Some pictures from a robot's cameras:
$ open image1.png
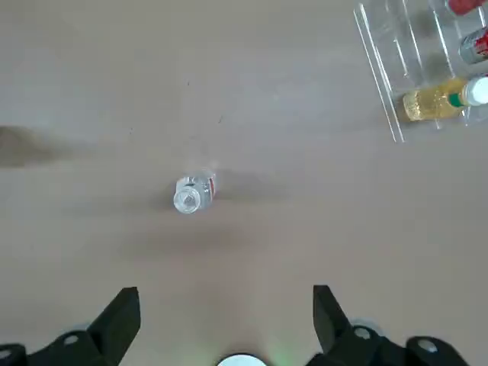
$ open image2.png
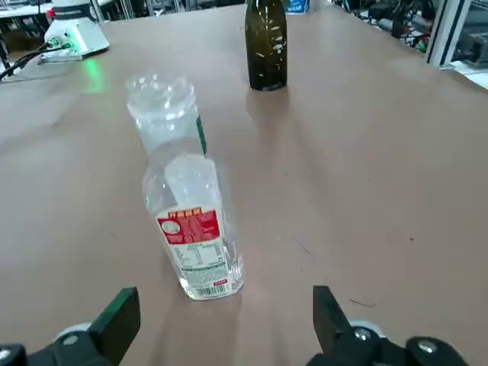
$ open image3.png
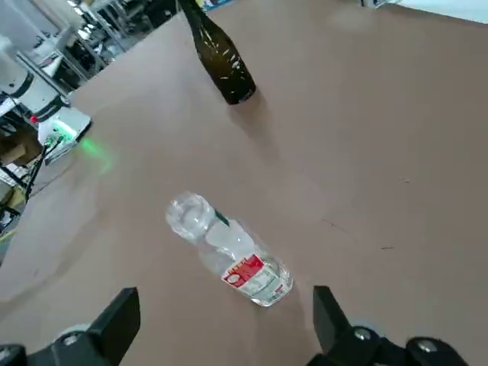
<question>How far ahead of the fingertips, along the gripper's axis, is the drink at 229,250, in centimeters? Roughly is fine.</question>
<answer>14</answer>
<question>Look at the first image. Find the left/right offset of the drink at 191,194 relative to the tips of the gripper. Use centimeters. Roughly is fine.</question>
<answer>left: 8</answer>
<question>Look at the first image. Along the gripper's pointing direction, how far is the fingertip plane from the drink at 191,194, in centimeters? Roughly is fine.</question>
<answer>31</answer>
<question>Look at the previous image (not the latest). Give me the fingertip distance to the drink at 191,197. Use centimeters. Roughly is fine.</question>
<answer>7</answer>
